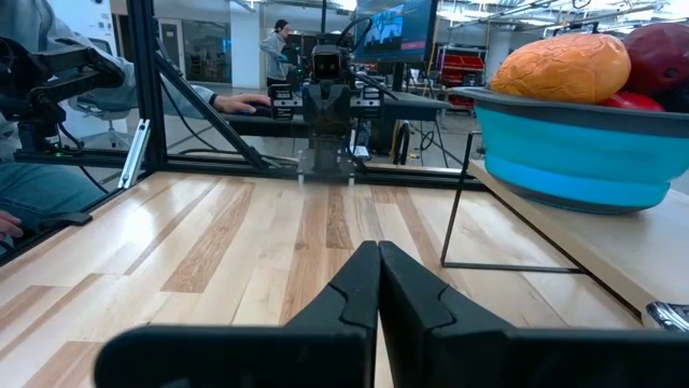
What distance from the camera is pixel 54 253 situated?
1.361ft

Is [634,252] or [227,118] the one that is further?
[227,118]

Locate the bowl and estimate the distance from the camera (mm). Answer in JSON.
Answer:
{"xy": [570, 151], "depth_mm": 243}

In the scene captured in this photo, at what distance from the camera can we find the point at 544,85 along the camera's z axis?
23.6 centimetres

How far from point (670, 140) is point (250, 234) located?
45.2cm

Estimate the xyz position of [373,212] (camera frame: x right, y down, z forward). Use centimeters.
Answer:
(4.8, 2.8, 61.7)

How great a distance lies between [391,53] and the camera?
1.472 m

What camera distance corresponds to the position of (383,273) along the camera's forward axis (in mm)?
86

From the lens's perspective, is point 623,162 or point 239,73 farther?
point 239,73

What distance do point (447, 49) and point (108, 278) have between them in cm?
444.1

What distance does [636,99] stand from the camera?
24.0cm

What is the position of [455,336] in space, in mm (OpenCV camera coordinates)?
(16, 20, 50)

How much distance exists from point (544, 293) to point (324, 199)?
379 millimetres

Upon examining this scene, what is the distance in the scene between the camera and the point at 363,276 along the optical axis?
80 millimetres

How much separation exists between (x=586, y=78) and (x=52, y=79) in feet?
2.864

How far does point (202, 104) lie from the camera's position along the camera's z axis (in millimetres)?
684

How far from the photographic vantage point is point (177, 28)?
3.932 meters

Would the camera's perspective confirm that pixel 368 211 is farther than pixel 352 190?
No
